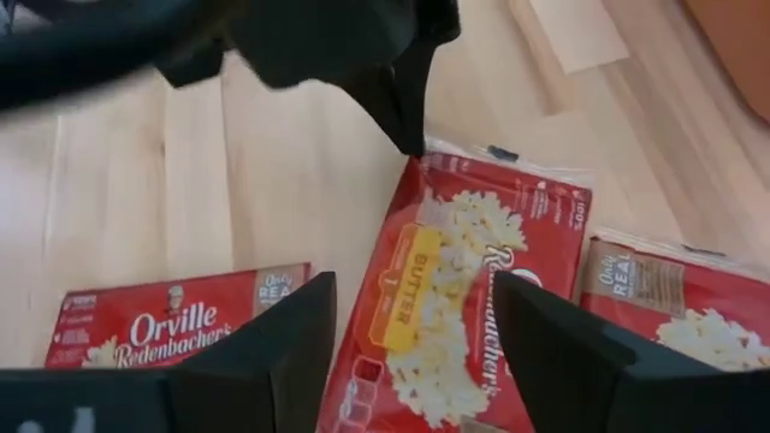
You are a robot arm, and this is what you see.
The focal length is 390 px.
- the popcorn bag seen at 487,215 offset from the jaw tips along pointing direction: 10.8 centimeters
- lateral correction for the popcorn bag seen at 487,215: right
